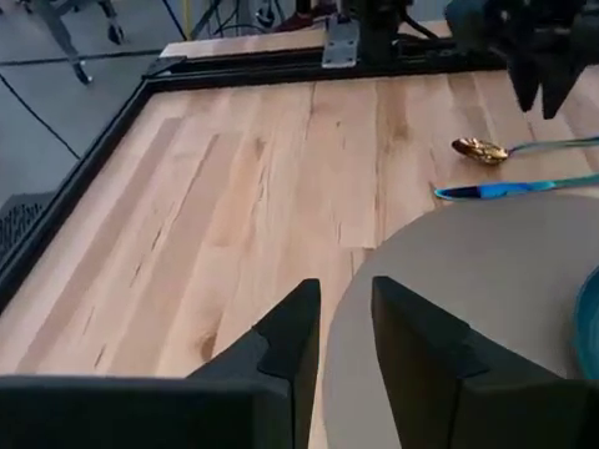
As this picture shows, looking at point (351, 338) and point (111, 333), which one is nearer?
point (351, 338)

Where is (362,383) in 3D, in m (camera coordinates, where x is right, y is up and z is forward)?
(0.048, -0.120, 0.302)

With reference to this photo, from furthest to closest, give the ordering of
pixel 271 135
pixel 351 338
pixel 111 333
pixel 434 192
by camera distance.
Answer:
pixel 271 135 → pixel 434 192 → pixel 111 333 → pixel 351 338

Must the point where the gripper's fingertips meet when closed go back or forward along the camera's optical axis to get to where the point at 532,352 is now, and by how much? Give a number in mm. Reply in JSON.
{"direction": "forward", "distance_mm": 187}

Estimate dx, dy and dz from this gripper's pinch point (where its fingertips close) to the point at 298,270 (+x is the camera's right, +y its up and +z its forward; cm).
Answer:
(-1.3, -2.3, 27.6)

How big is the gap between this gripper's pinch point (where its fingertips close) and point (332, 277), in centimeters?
26.6

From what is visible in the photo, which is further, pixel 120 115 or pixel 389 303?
pixel 120 115

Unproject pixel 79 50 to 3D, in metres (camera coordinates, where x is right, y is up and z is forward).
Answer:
(-1.657, 1.312, 3.074)

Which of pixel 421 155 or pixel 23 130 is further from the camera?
pixel 23 130

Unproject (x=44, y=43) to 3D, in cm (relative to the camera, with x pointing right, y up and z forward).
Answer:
(-204.2, 145.5, 327.4)

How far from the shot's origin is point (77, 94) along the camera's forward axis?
2.661m

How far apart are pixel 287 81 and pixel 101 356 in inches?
18.26

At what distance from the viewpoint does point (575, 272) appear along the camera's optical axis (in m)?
0.334

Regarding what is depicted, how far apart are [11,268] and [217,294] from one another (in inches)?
9.04

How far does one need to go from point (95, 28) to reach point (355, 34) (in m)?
3.439

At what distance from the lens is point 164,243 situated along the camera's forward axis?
43.6 centimetres

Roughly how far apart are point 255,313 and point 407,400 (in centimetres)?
29.4

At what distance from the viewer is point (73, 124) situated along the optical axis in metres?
2.400

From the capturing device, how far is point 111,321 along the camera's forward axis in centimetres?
37.8

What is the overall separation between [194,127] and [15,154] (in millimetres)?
2206

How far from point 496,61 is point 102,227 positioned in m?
0.565

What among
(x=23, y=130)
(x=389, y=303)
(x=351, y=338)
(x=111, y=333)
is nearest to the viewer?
(x=389, y=303)

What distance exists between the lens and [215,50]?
75.5 cm

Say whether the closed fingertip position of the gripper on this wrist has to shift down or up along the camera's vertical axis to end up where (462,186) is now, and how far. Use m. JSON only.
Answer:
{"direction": "up", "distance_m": 0.061}

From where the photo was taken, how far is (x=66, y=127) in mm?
2386

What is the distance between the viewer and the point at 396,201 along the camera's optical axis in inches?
16.70

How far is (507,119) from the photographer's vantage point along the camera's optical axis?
0.488 metres
